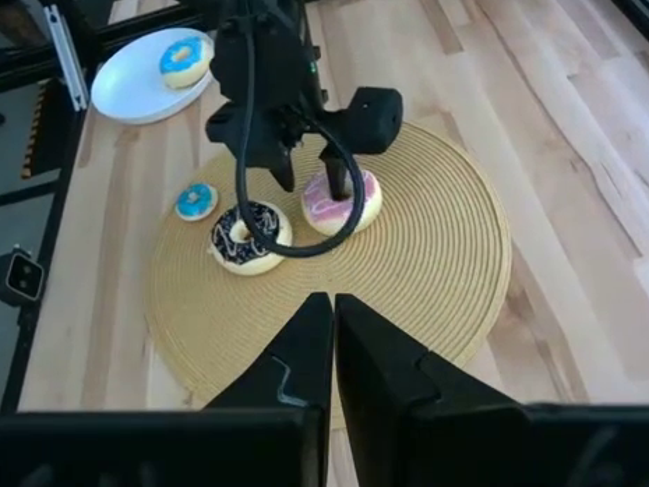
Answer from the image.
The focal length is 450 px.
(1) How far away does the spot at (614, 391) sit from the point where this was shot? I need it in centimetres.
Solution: The camera is 34.9 centimetres from the spot at (614, 391).
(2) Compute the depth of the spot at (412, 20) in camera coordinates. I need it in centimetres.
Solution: The camera is 62.6 centimetres from the spot at (412, 20).
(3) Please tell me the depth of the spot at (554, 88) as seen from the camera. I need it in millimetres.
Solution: Roughly 514 millimetres from the viewpoint.
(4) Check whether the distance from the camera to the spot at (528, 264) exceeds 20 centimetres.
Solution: Yep
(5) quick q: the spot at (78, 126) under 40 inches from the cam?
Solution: Yep
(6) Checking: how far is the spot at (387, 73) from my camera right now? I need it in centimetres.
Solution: It's roughly 57.9 centimetres from the lens.
